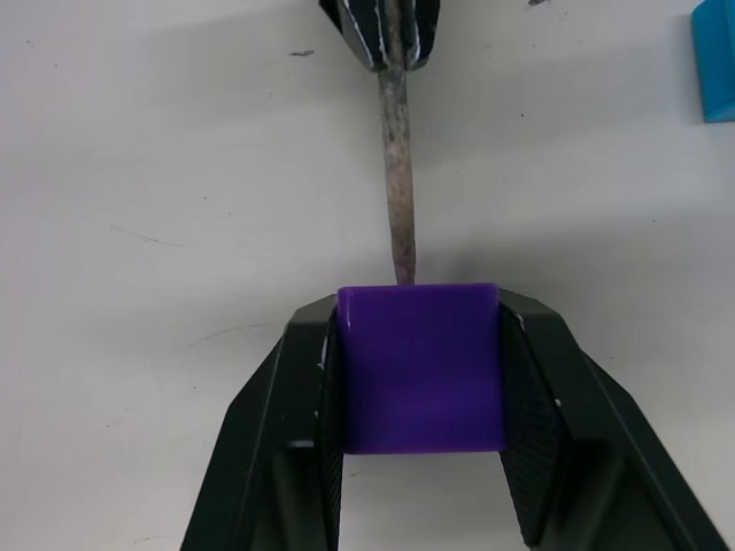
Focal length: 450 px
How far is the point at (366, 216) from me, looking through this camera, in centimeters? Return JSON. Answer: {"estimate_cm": 10.6}
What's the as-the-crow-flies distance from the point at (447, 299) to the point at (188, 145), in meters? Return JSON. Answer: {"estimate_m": 0.076}
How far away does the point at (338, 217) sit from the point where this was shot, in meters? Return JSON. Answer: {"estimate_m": 0.107}
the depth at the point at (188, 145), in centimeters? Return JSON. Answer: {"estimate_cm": 11.1}
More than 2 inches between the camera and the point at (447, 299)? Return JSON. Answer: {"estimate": true}
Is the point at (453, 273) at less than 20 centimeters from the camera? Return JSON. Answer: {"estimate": true}
